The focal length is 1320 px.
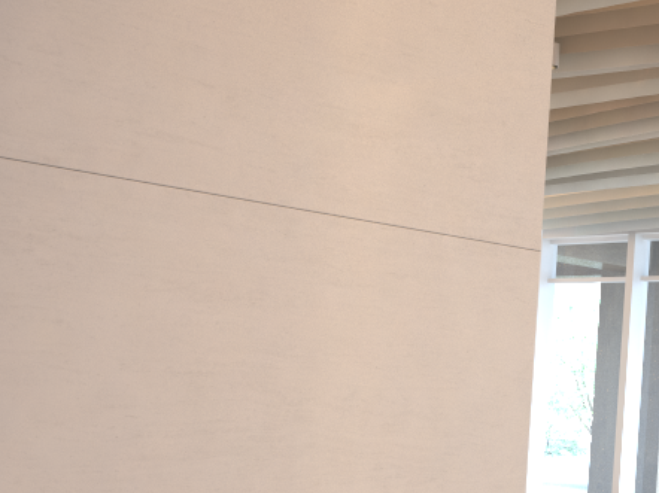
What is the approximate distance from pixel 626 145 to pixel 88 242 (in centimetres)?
943

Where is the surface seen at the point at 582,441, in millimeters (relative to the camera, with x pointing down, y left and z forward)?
(2327, -3026, 15602)

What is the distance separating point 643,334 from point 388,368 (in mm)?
13290

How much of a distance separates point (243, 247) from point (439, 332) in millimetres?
472

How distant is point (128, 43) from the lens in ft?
6.66

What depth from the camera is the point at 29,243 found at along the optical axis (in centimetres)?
190

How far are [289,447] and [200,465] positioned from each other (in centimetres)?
18

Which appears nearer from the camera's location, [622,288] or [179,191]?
[179,191]

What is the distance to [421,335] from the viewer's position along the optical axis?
2409 millimetres

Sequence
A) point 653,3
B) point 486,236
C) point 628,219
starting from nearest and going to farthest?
point 486,236 < point 653,3 < point 628,219

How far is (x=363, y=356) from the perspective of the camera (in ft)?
7.59

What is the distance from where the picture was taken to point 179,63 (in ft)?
6.84

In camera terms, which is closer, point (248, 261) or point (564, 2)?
point (248, 261)

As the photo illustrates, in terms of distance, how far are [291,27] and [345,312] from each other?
48 centimetres

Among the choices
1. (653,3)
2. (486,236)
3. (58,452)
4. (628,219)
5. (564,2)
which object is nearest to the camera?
(58,452)

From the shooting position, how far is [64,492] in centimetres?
192

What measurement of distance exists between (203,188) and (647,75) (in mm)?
6663

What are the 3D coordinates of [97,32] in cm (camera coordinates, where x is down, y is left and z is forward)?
(-31, 34, 200)

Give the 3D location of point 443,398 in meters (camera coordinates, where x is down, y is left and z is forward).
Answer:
(0.28, -0.21, 2.44)

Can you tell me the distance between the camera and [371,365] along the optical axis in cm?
233

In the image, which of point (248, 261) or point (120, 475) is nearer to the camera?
point (120, 475)

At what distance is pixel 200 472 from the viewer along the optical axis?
6.81 ft

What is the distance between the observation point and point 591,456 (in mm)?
15472
